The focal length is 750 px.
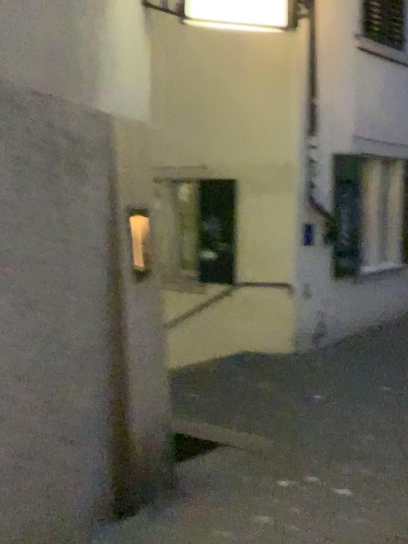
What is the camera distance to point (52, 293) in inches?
131

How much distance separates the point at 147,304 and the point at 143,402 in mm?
560

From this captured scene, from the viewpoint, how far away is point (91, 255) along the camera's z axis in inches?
149

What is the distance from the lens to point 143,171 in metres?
4.66

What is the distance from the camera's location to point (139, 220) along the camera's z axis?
14.4 ft

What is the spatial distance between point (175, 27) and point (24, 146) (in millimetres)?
2127

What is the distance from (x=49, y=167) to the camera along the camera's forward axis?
3224mm

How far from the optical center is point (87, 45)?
3.54 meters

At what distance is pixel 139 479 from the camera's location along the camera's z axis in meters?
4.43

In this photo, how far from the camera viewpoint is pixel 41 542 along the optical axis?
323cm

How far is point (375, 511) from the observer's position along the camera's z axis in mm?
4476

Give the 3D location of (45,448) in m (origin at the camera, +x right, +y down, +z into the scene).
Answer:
(-0.67, 0.74, 3.25)

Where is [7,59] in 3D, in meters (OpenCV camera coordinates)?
(-0.73, -0.79, 2.78)

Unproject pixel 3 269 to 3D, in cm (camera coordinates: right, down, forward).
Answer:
(-75, -1, 284)
